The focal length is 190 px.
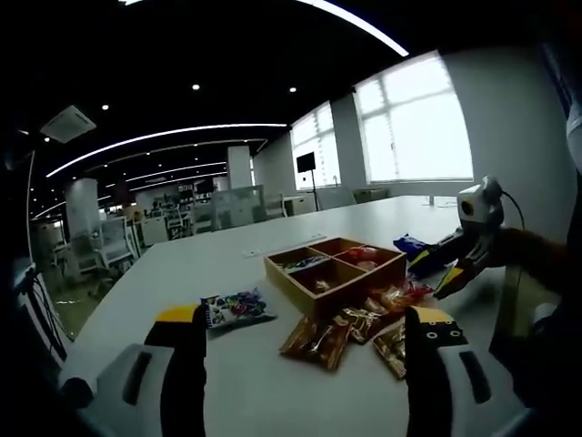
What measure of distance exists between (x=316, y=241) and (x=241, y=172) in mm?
5416

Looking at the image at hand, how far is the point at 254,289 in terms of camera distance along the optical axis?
0.319 m

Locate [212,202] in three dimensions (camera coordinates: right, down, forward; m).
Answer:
(-0.706, -0.136, 1.364)

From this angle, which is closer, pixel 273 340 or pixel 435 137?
pixel 273 340

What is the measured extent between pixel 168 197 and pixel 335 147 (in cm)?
518.0

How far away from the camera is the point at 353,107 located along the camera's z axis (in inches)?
110.03

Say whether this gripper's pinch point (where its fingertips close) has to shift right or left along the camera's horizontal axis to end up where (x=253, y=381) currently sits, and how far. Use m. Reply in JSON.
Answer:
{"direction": "left", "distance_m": 0.049}

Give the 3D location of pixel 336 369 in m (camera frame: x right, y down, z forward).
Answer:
(0.034, 0.154, 0.151)

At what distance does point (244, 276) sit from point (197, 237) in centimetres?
65.6

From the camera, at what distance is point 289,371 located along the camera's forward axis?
0.153 meters

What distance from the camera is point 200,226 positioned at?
119.71 inches

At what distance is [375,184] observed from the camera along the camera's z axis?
111.57 inches

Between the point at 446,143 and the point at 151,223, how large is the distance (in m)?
6.371

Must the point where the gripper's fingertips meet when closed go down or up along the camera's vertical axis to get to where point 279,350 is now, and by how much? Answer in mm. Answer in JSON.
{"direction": "down", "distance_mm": 98}

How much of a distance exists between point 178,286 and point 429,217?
1.002 metres

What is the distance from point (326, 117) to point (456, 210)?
3364 millimetres

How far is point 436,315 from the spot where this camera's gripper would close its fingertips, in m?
0.090

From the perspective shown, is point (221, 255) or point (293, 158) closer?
point (221, 255)

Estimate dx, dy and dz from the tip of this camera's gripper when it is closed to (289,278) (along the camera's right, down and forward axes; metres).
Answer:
(-0.018, 0.040, 0.164)

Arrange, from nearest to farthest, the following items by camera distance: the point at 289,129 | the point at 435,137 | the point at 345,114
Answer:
1. the point at 435,137
2. the point at 345,114
3. the point at 289,129

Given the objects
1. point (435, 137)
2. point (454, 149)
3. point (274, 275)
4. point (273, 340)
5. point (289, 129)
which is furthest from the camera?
point (289, 129)

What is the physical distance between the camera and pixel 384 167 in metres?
2.676

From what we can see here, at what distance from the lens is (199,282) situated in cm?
38.5

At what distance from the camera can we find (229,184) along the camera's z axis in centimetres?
535.6

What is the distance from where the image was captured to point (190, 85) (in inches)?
69.96

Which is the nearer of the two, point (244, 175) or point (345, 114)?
point (345, 114)

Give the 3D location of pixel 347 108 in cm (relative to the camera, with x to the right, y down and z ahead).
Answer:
(79.0, -196.1, 289.3)
